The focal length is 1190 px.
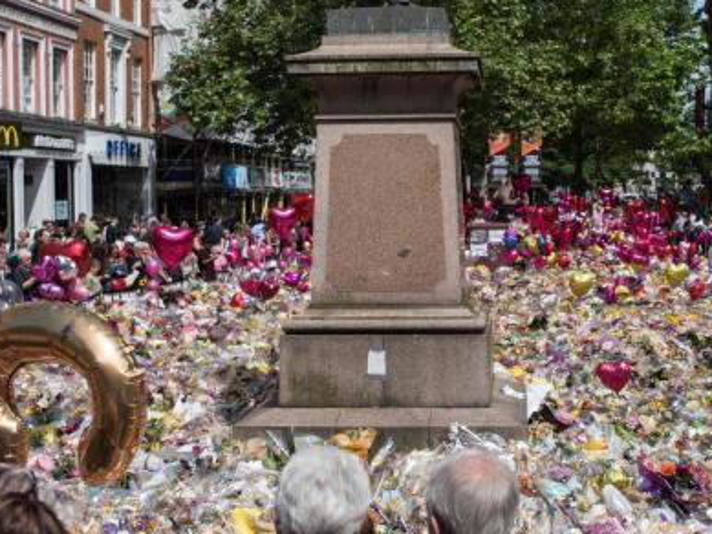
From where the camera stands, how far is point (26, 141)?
33.7 metres

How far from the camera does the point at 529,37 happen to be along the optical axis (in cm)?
2971

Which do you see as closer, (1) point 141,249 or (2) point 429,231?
(2) point 429,231

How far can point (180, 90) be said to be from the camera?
29.9m

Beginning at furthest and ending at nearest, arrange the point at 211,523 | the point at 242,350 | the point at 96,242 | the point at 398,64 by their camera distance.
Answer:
1. the point at 96,242
2. the point at 242,350
3. the point at 398,64
4. the point at 211,523

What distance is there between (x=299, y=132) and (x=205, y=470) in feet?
73.5

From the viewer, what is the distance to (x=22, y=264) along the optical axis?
55.4 feet

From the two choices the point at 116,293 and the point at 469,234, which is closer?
the point at 116,293

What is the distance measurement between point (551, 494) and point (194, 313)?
859cm

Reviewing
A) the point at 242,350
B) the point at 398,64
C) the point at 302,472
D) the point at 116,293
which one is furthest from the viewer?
the point at 116,293

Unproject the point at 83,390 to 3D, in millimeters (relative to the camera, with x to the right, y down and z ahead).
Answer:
(-2307, 1051, 10352)

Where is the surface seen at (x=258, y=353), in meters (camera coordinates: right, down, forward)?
(-0.93, 0.84, 11.61)

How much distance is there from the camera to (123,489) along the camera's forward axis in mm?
7197

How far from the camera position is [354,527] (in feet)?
8.73

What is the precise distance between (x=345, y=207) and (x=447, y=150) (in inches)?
29.9

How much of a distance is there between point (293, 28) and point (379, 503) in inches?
875

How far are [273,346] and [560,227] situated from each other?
9725 mm

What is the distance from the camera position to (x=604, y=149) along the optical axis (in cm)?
4020

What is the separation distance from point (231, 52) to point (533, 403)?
21.5 meters

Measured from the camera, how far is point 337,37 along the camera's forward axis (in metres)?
7.72

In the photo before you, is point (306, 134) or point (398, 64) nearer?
point (398, 64)

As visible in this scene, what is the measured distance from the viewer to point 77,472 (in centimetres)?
775

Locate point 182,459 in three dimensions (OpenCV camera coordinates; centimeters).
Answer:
(-110, 123, 770)
